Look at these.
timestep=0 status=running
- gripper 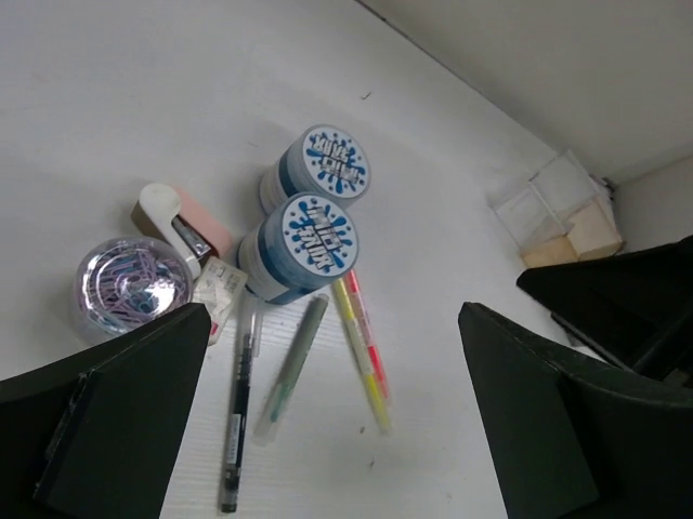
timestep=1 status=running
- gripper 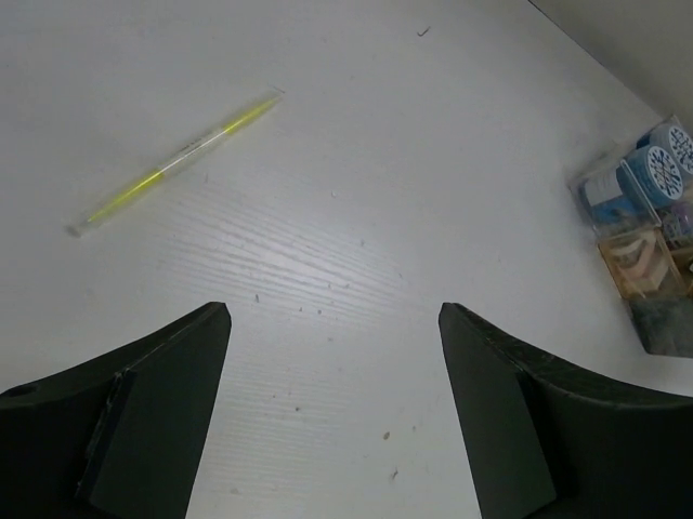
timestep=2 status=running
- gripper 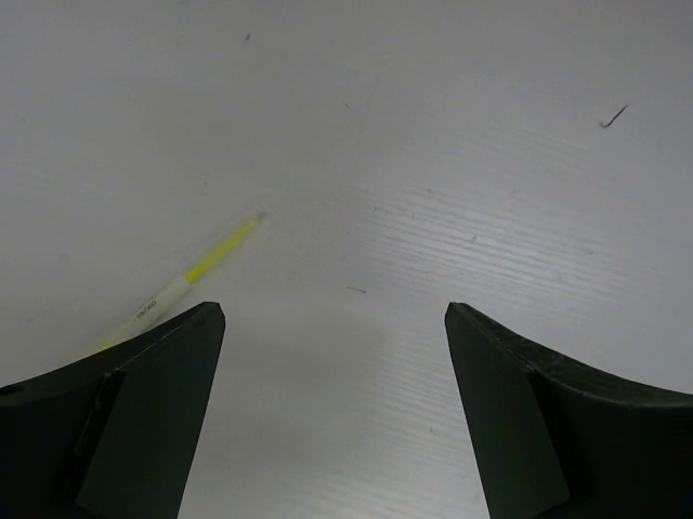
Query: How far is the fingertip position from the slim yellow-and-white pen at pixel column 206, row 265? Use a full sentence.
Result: The straight-line distance between the gripper tips and the slim yellow-and-white pen at pixel column 206, row 265 is 0.096m.
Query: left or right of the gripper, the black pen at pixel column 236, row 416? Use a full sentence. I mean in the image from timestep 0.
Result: Measured against the claw, the black pen at pixel column 236, row 416 lies left.
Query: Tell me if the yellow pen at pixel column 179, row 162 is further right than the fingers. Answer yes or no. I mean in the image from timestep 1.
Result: No.
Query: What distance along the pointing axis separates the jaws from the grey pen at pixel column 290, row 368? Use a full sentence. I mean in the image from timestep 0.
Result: In the gripper's forward direction, the gap from the tips to the grey pen at pixel column 290, row 368 measures 0.055m.
